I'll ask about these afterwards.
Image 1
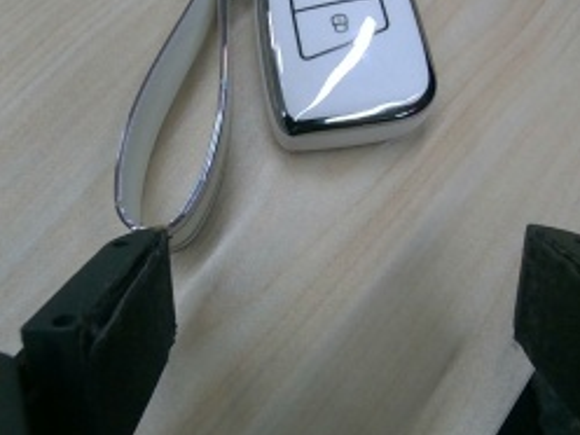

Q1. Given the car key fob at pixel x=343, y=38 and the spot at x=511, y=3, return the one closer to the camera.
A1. car key fob at pixel x=343, y=38

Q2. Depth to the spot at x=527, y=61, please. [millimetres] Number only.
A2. 139

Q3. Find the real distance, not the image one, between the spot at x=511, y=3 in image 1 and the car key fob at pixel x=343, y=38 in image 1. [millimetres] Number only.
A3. 60

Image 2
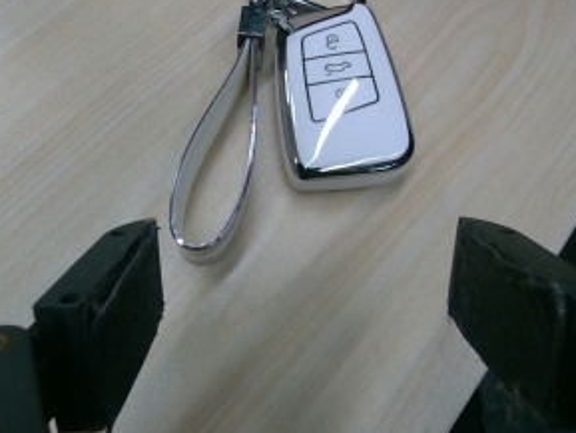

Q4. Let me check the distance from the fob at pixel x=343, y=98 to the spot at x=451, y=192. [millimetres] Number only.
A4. 48

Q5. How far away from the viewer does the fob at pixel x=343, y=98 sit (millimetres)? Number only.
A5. 137

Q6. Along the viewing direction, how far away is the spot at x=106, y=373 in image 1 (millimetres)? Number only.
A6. 67

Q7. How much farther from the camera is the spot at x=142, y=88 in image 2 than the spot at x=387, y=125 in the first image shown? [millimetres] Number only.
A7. 31

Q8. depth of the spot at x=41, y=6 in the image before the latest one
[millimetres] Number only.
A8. 140

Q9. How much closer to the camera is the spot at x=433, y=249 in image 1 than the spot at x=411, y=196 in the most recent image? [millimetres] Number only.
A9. 23

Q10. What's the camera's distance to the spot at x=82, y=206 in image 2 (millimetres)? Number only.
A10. 133

